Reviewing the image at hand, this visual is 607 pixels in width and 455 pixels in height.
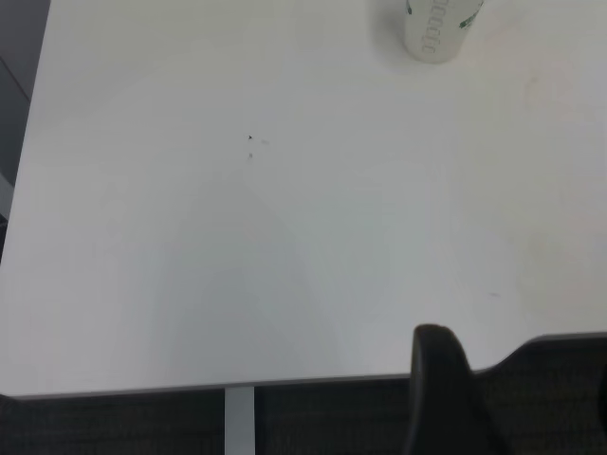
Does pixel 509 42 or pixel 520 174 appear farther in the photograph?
pixel 509 42

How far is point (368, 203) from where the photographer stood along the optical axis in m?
0.527

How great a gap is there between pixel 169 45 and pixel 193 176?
16.6 centimetres

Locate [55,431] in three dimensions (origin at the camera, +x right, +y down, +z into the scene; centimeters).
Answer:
(-53.9, 41.9, 124.3)

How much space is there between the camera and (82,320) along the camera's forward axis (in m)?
0.483

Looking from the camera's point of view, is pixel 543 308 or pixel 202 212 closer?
pixel 543 308

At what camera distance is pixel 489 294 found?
1.602ft

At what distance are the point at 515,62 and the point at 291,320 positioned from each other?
35.4 centimetres

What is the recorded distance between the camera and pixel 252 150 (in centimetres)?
55.5

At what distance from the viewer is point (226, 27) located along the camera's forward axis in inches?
24.56

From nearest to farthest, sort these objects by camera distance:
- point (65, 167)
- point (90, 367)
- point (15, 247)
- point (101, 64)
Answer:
point (90, 367) → point (15, 247) → point (65, 167) → point (101, 64)

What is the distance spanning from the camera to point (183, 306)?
0.487 meters

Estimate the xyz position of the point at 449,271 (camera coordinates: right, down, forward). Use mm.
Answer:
(119, 32, 498)

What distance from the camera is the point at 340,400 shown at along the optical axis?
4.123 feet

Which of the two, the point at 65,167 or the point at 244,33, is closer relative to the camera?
the point at 65,167

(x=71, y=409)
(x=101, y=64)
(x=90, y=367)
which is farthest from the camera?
(x=71, y=409)

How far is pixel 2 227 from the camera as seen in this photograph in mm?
1230

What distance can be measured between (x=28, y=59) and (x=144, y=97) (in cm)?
54.6

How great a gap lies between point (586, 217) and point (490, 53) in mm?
200

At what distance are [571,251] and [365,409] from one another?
834 millimetres

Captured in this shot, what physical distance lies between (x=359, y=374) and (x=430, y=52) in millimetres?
325

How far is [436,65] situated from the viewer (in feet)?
1.953

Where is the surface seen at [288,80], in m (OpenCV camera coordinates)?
(-0.022, -0.157, 0.591)
